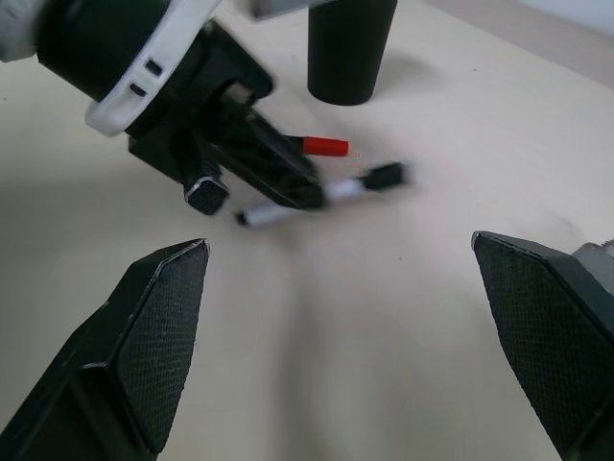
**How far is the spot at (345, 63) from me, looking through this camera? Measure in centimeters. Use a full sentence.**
From the lens, the spot at (345, 63) is about 29.6 centimeters away.

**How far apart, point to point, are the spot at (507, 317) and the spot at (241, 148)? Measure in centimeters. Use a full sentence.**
From the spot at (507, 317) to the spot at (241, 148) it is 12.0 centimeters.

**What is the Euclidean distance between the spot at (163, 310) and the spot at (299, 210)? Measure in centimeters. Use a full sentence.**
From the spot at (163, 310) to the spot at (299, 210) it is 14.9 centimeters.

